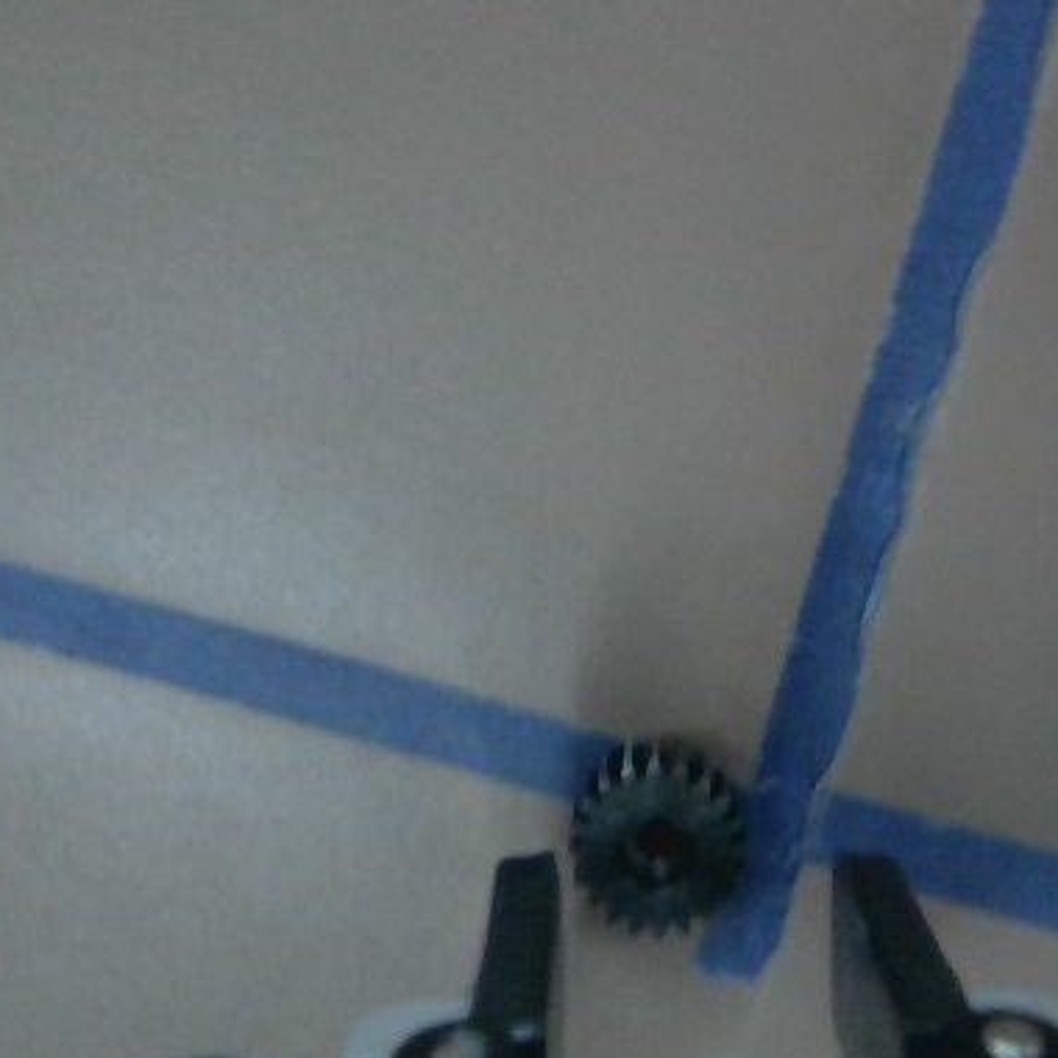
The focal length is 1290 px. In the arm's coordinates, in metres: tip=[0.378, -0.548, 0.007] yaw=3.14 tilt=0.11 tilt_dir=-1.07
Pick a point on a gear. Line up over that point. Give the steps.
Gear: at (658, 842)
Going straight down, the gripper lands at: (694, 931)
Gap right in the picture ≈ -0.005 m
Gap up in the picture ≈ 0.012 m
Picture right, in the arm's axes = (cos(yaw), sin(yaw)) = (cos(3.14), sin(3.14)) = (-1.000, 0.002)
Picture up, in the arm's axes = (-sin(yaw), cos(yaw)) = (-0.002, -1.000)
Move = gap right · picture right + gap up · picture up = -0.005 · (-1.000, 0.002) + 0.012 · (-0.002, -1.000) = (0.005, -0.012) m
New position = tip + move = (0.378, -0.548) + (0.005, -0.012) = (0.383, -0.560) m
Distance to move = √(0.005² + (-0.012)²) = 0.013 m
Lined up before the move (within 0.02 m)? 0.013 < 0.02, so yes
